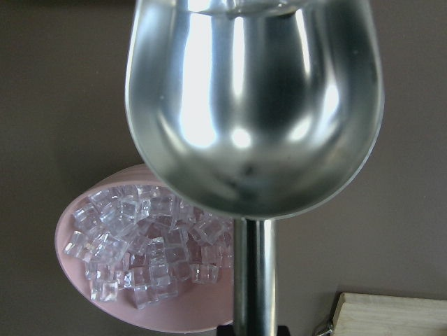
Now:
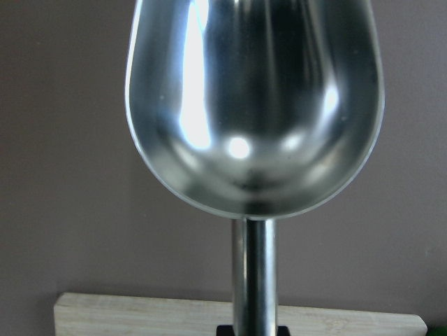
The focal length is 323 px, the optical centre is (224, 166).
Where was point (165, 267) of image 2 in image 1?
[419, 280]
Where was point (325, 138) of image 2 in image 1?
moved
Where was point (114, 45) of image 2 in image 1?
[429, 153]
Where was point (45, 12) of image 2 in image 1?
[383, 134]
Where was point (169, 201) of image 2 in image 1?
[436, 243]
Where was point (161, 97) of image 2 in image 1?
moved
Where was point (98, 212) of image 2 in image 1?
[381, 249]
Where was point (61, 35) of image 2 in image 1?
[391, 147]
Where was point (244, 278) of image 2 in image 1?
moved
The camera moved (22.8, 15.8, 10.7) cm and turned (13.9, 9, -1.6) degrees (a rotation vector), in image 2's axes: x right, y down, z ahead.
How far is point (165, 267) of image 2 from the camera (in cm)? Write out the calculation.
In image 1: (419, 280)
Lens distortion: small
Without the rotation = (419, 280) rotated by (-13.9, -9, 1.6) degrees = (370, 369)
Shift in x = 370 - 165 = 205 px
Pixels from centre = 370 - 224 = 146 px
Depth = (focal length · move right - pixels from centre · move ahead) / shift = (323 · 22.8 - 146 · 10.7) / 205 = (7364.4 - 1562.2) / 205 = 5802.2 / 205 = 28.3 cm
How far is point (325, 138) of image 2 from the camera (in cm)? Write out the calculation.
In image 1: it moved, so can't triangulate
Estimated depth ≈ 13.2 cm
